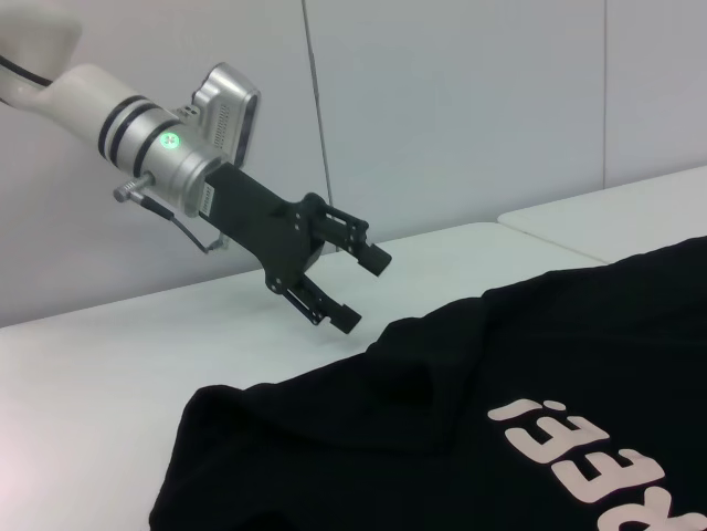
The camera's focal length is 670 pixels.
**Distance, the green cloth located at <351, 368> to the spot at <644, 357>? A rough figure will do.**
not visible

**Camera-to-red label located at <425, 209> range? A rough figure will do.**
no red label visible

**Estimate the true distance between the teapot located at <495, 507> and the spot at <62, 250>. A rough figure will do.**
not found

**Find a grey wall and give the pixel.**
<463, 110>

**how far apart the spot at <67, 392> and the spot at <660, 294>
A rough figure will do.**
49 centimetres

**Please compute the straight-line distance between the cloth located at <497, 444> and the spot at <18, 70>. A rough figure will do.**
43 centimetres

